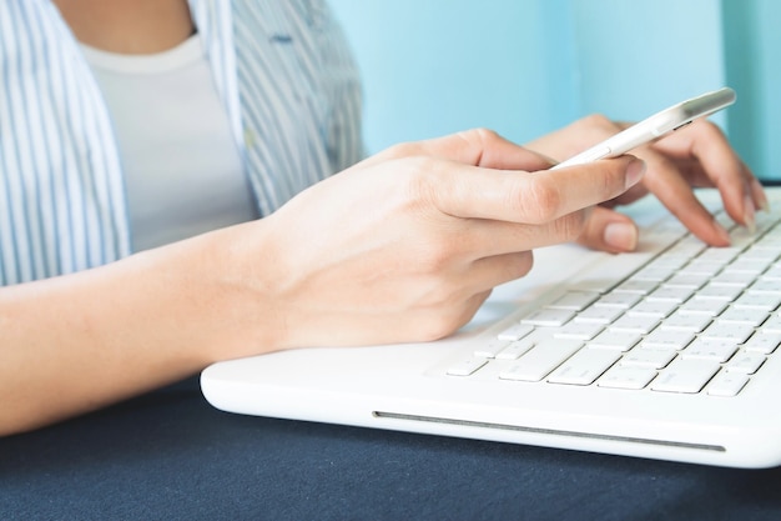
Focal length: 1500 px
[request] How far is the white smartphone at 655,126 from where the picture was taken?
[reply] The depth is 62.4 cm.
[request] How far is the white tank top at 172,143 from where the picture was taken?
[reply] The depth is 99.1 cm.
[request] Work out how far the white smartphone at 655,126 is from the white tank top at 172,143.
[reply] About 44.7 cm, straight-line.
